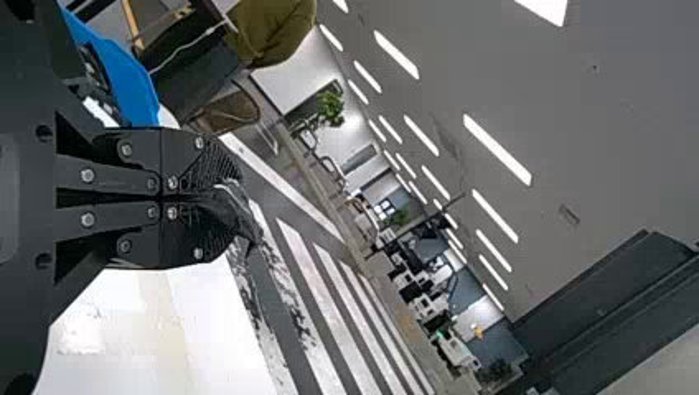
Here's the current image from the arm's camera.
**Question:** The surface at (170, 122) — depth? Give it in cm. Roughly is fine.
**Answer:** ~83 centimetres

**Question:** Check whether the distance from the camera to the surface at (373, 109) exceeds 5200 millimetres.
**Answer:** Yes

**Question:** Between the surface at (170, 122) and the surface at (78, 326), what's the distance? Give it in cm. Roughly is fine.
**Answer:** ~62 centimetres

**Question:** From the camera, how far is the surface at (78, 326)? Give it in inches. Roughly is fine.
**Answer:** ~12 inches

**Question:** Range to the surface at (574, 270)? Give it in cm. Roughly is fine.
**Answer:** ~483 centimetres

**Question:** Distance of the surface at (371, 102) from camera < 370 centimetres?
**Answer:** No

